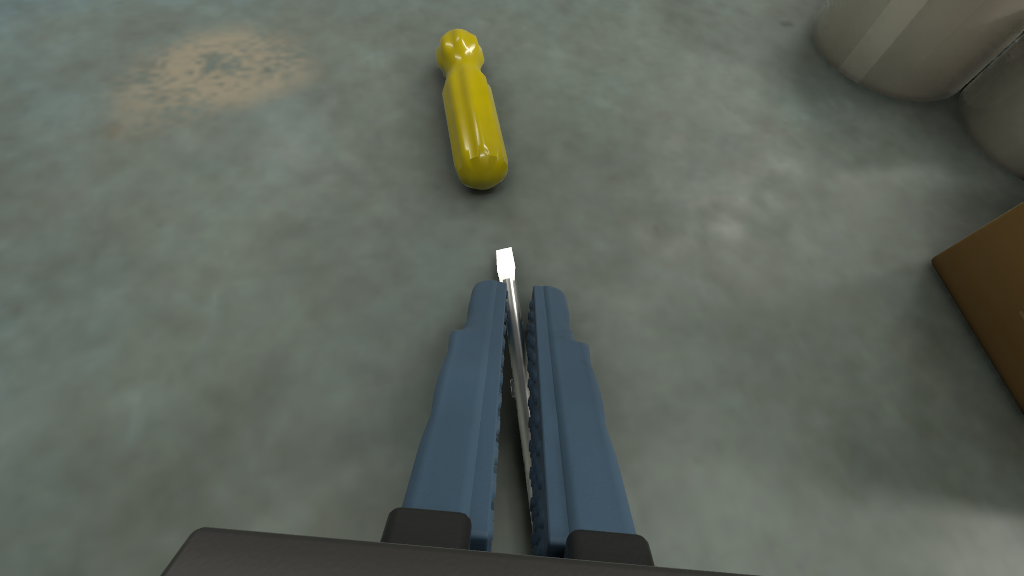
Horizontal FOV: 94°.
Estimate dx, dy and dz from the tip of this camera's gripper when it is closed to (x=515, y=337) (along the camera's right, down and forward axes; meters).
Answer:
(-0.001, 0.011, -0.005)

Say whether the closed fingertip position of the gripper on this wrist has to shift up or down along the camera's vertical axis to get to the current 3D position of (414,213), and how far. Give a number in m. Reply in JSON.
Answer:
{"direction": "up", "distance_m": 0.036}

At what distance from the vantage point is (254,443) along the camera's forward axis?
0.484ft

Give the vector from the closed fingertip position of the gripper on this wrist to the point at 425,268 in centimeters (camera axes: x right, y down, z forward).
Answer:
(-3.4, -1.3, 1.2)

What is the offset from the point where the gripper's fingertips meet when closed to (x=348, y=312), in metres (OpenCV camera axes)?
(-0.059, 0.003, 0.001)

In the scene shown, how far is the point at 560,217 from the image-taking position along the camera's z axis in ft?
0.640

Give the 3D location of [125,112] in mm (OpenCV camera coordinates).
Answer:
(-164, -74, 204)

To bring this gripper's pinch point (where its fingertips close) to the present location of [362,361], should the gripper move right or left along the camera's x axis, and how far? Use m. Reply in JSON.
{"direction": "left", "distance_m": 0.052}

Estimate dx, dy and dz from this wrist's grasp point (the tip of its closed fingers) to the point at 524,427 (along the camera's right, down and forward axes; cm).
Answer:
(0.2, 3.7, -1.8)

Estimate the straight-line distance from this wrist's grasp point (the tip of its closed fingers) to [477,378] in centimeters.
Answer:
6.2

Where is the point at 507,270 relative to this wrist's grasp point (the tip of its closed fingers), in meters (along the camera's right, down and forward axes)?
(-0.004, -0.012, 0.008)

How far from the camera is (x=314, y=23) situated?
0.239 metres

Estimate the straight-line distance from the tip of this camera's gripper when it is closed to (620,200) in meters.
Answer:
0.069

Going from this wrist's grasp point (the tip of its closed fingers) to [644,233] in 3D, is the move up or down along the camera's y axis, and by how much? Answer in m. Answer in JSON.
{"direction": "up", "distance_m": 0.028}

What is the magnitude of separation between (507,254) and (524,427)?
6.4 cm

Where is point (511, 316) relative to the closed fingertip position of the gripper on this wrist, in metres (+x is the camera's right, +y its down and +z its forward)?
(-0.002, 0.004, -0.001)

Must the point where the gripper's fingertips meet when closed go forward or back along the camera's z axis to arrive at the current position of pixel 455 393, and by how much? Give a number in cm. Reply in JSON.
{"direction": "back", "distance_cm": 6.5}

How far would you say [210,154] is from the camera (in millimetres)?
197
